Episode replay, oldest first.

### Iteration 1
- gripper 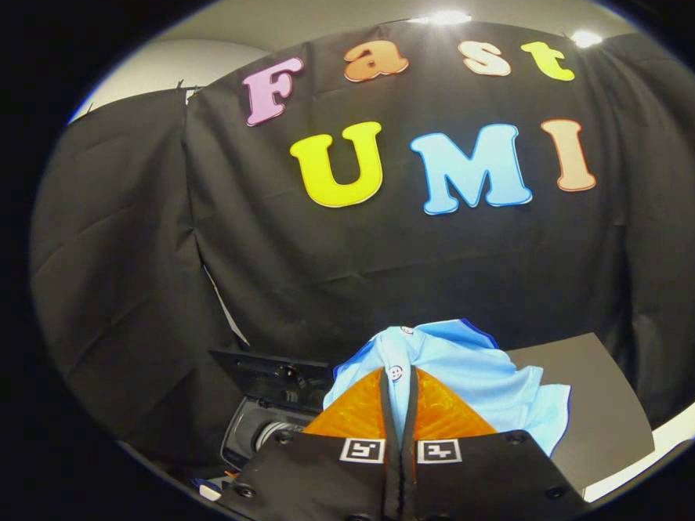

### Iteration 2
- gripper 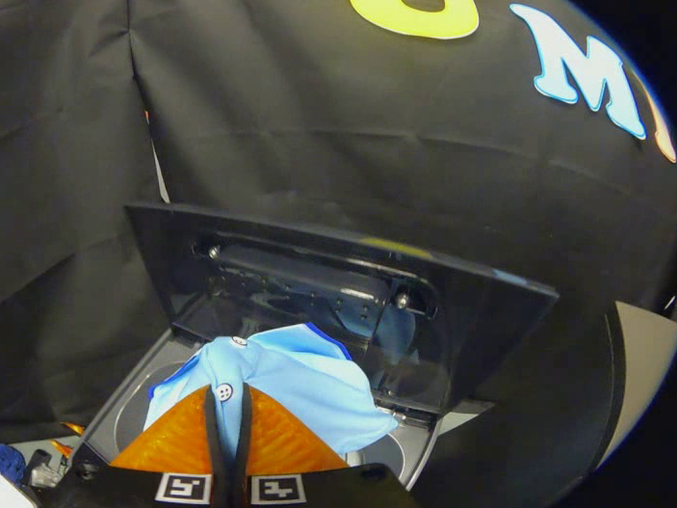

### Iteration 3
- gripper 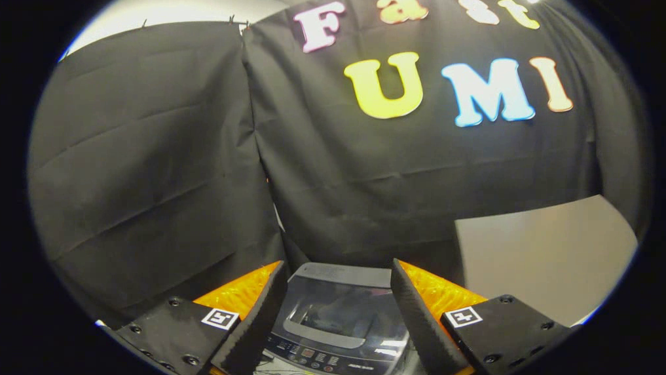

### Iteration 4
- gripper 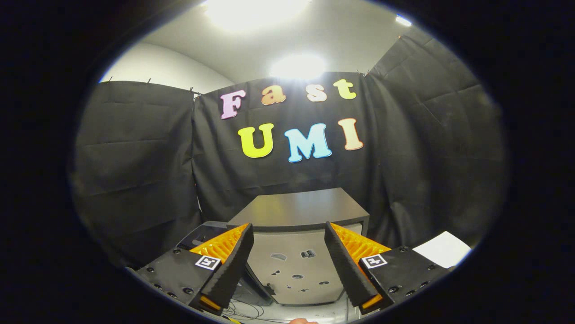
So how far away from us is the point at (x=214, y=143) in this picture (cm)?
That's 61.2 centimeters.

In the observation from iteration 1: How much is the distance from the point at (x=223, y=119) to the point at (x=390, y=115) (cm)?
Straight line: 69.7 centimeters.

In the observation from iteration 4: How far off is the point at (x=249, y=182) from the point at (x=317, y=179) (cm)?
29.1 centimeters or so.

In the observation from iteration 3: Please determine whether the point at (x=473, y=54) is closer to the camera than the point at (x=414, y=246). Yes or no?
yes

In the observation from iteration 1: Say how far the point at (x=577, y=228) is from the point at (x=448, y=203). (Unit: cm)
It's about 49.1 centimeters.

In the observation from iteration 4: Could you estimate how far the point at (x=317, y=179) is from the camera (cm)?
The camera is 61.4 centimeters from the point at (x=317, y=179).

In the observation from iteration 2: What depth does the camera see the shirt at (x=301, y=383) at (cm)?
14.2 centimeters from the camera.

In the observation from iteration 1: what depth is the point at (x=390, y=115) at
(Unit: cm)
It's 73.2 centimeters away.

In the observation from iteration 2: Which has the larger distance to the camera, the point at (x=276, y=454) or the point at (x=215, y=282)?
The more distant is the point at (x=215, y=282).

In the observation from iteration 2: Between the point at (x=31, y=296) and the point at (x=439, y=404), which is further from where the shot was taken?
The point at (x=31, y=296) is deeper.

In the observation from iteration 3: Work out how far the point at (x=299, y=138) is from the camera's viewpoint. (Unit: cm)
The camera is 66.9 centimeters from the point at (x=299, y=138).

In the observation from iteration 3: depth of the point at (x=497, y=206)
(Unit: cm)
Approximately 47.8 centimeters.

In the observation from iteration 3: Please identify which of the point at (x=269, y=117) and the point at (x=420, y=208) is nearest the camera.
The point at (x=420, y=208) is closer.

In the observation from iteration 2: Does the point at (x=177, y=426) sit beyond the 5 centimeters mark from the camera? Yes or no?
yes

